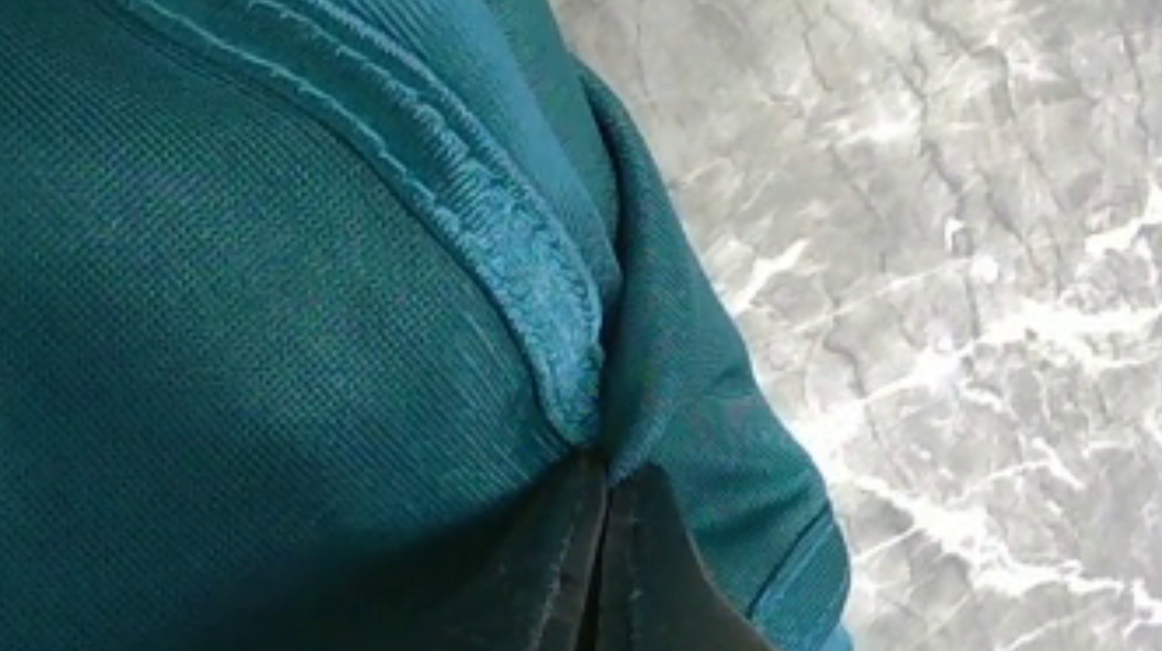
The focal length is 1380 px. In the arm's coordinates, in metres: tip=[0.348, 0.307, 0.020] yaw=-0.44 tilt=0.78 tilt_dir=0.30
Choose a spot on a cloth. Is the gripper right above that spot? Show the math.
Cloth: pixel (89, 229)
Spot straight below the gripper: (564, 466)
Error right in the image ≈ -0.050 m
Error up in the image ≈ 0.043 m
Image right, in the arm's axes = (cos(yaw), sin(yaw)) = (cos(-0.44), sin(-0.44)) = (0.905, -0.426)
Image up, in the arm's axes = (-sin(yaw), cos(yaw)) = (0.426, 0.905)
Move = error right * image right + error up * image up = -0.050 * (0.905, -0.426) + 0.043 * (0.426, 0.905) = (-0.027, 0.060) m
New position = tip + move = (0.348, 0.307) + (-0.027, 0.060) = (0.321, 0.367) m
Length of the move = sqrt((-0.027)^2 + 0.060^2) = 0.066 m
Lined up (within 0.02 m)? 0.066 >= 0.02, so no
